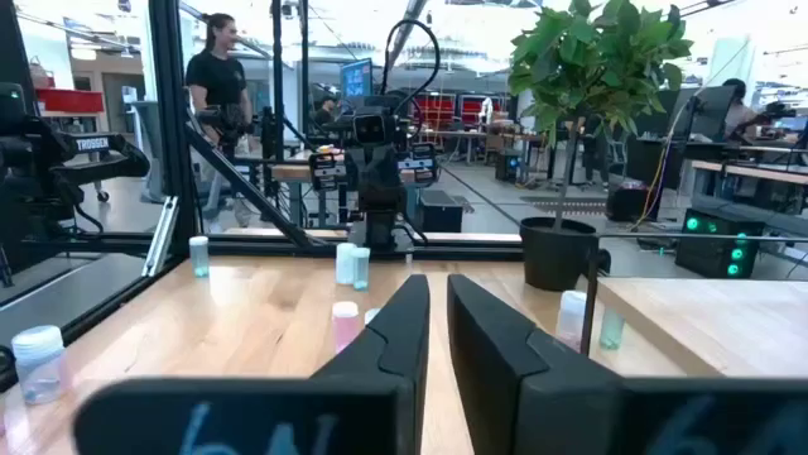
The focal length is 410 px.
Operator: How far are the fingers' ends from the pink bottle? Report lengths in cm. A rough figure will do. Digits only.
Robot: 34
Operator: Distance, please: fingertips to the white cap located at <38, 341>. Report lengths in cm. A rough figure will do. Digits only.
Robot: 42
